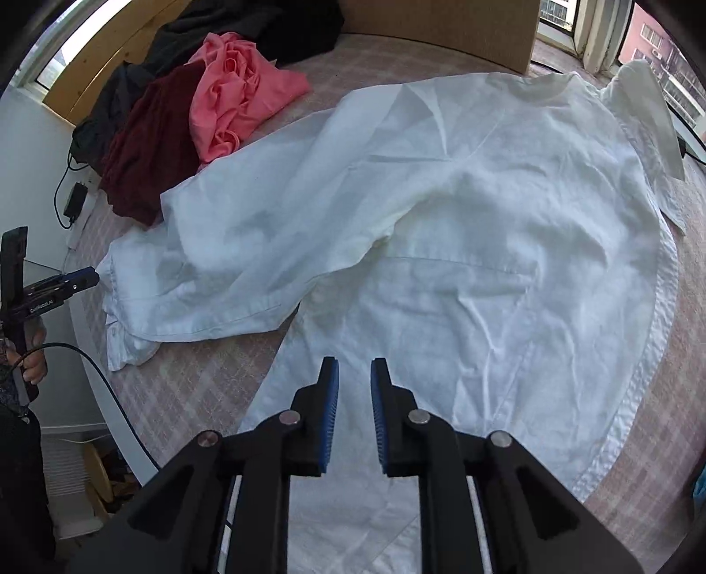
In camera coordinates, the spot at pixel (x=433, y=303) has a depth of 15.0 centimetres.
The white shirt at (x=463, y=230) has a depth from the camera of 14.9 centimetres.
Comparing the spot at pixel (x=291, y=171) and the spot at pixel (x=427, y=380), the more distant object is the spot at pixel (x=291, y=171).
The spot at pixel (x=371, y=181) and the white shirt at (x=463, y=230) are 6.2 centimetres apart.
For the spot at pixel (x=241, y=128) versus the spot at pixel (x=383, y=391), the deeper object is the spot at pixel (x=241, y=128).
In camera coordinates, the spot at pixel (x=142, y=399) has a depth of 20.6 centimetres.
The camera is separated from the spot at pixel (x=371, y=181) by 15.5 centimetres.
